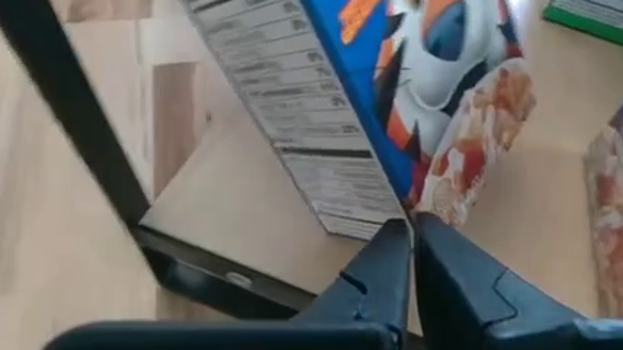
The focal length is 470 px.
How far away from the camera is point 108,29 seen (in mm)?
266

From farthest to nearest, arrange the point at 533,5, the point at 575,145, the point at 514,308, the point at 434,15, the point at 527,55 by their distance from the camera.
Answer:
the point at 533,5, the point at 527,55, the point at 575,145, the point at 434,15, the point at 514,308

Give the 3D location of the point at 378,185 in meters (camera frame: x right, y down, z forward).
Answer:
(0.016, 0.002, 0.113)

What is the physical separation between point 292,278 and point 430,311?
0.202 feet

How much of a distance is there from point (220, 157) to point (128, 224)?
0.114ft

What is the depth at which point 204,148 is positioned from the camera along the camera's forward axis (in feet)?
0.542

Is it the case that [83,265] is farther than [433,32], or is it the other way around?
[83,265]

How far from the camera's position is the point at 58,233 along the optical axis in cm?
19.6

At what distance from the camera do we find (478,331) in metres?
0.058

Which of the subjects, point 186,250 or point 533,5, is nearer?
point 186,250

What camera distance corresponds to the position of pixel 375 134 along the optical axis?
0.104 meters

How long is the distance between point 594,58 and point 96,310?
231 mm

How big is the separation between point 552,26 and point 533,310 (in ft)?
0.656

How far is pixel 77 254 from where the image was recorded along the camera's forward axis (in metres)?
0.191

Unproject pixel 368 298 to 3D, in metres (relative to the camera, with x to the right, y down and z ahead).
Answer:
(0.008, 0.017, 0.066)

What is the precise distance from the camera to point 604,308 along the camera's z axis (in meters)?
0.132

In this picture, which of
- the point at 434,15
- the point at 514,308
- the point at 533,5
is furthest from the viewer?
the point at 533,5

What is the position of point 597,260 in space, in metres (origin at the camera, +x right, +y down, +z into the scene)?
(0.090, 0.027, 0.141)

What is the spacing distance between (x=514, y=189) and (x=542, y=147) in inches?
1.00

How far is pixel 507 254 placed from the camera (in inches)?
5.68

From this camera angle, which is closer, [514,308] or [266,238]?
[514,308]

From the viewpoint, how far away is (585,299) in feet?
0.446

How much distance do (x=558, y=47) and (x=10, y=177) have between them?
0.246m
